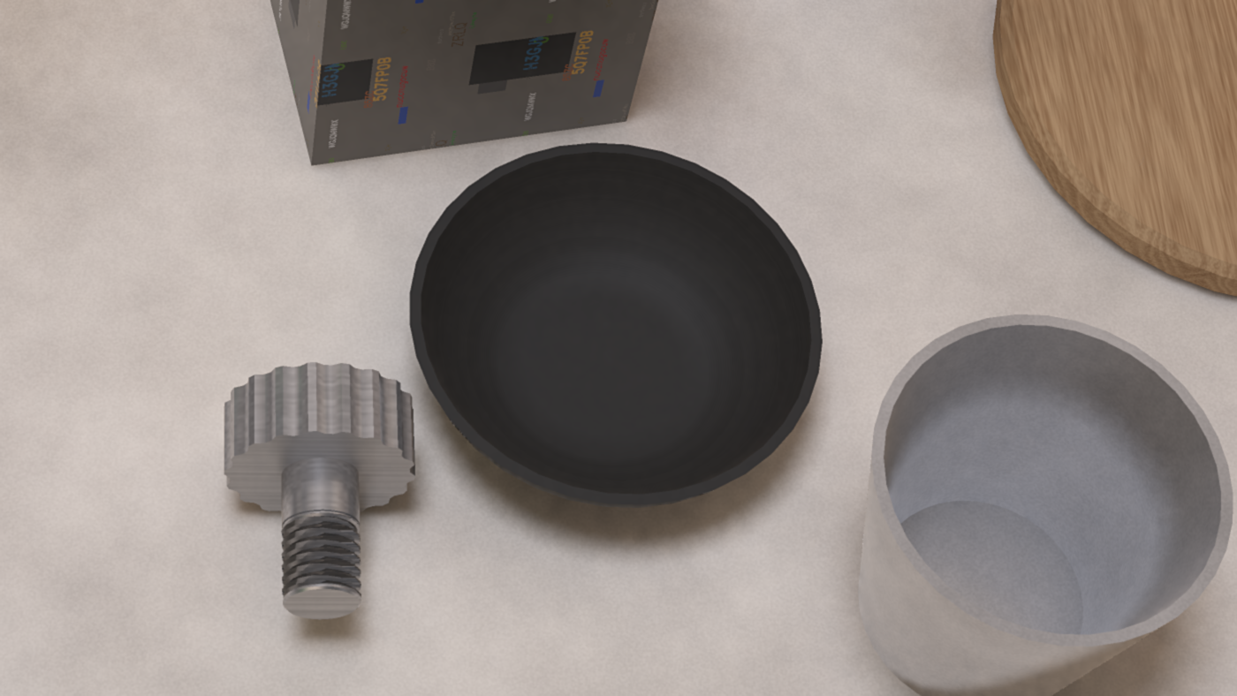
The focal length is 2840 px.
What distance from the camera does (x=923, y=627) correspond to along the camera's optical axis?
2.270ft

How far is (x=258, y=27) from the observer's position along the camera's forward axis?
31.81 inches

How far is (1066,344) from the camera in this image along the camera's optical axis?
2.334ft

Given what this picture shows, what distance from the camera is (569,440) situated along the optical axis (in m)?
0.75

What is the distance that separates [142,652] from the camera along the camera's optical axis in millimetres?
710

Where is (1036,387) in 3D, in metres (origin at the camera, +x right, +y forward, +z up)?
(0.107, 0.725, -0.010)

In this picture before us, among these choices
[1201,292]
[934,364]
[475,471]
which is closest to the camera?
[934,364]

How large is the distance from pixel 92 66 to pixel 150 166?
0.04m

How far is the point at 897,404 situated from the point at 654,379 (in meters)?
0.09

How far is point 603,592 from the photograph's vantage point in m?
0.74

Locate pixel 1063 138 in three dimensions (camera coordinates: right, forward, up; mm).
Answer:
(127, 813, 60)

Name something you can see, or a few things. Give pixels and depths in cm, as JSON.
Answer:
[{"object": "cup", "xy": [1034, 507], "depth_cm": 75.7}, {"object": "bowl", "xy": [615, 324], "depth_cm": 77.2}]

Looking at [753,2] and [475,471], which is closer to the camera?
[475,471]

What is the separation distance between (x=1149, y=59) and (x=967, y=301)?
0.10 metres

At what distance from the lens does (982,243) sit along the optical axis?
0.81 meters

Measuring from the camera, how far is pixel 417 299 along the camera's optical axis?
2.418ft

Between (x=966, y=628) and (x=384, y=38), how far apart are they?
0.711 ft

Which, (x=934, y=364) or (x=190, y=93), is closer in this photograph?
(x=934, y=364)
